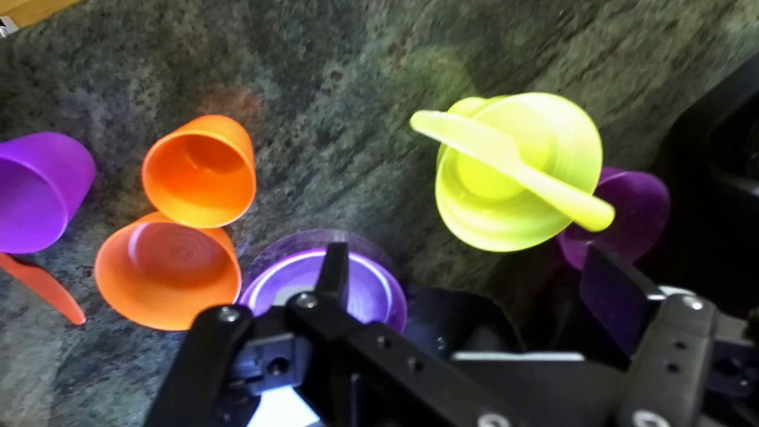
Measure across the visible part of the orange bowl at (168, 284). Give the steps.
Real span ≈ 12.1 cm
Edges: (109, 305), (226, 235)
Span in pixels = √((226 - 109)² + (305 - 235)²) = 136 px
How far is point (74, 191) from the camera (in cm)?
32.3
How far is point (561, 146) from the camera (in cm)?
32.9
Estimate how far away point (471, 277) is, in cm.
51.0
